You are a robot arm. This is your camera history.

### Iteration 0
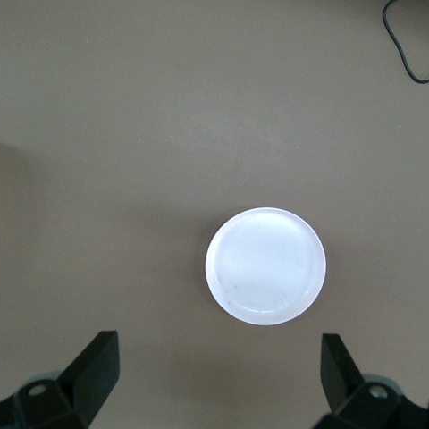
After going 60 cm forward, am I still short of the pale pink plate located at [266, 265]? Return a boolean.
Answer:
false

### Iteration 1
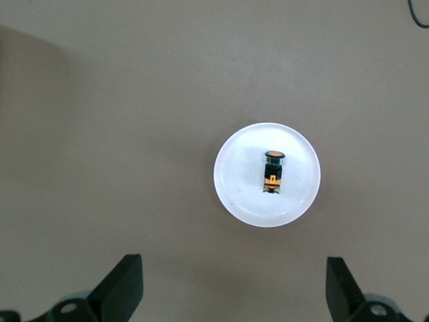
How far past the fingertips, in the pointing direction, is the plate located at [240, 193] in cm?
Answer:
39.4 cm
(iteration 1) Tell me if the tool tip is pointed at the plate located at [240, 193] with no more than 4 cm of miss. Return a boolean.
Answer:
false
